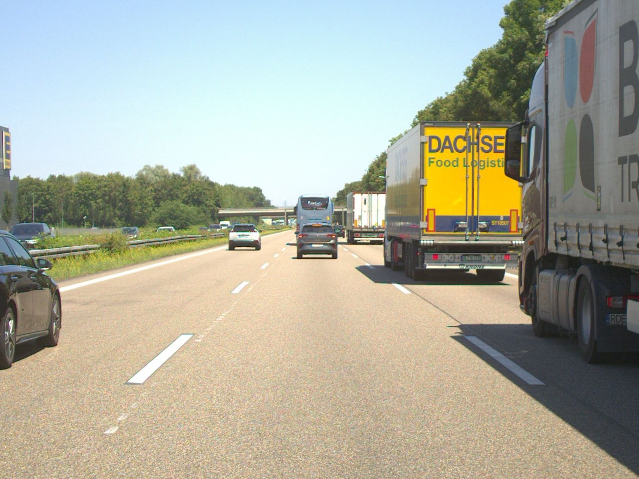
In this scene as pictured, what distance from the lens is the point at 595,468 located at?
9139mm

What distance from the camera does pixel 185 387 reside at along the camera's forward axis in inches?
530

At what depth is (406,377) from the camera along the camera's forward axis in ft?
47.0

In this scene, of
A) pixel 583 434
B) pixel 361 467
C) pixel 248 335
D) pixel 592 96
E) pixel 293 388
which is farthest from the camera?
pixel 248 335

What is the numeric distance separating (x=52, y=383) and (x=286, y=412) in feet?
9.62

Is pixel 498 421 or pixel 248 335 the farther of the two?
pixel 248 335

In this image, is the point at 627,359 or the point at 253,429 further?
the point at 627,359

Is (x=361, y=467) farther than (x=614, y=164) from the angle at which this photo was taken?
No

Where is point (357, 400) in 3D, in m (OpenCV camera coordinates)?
(0.32, 1.36, 12.47)

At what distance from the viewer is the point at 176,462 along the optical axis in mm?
9403

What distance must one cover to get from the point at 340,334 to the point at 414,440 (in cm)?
937

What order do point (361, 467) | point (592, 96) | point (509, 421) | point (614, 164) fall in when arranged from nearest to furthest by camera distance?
point (361, 467)
point (509, 421)
point (614, 164)
point (592, 96)

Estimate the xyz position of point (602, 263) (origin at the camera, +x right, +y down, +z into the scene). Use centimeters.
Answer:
(342, 28, 1772)

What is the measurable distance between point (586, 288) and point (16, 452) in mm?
8546

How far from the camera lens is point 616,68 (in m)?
14.6

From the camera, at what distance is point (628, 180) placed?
13983 mm

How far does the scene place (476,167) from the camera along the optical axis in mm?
34669

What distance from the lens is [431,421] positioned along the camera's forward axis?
11.3m

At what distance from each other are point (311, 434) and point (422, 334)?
374 inches

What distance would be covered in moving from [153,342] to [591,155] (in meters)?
6.07

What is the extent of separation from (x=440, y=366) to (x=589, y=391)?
274 cm

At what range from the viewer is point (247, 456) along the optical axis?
964cm

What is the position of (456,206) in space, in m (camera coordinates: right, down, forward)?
(3.24, -0.78, 34.64)
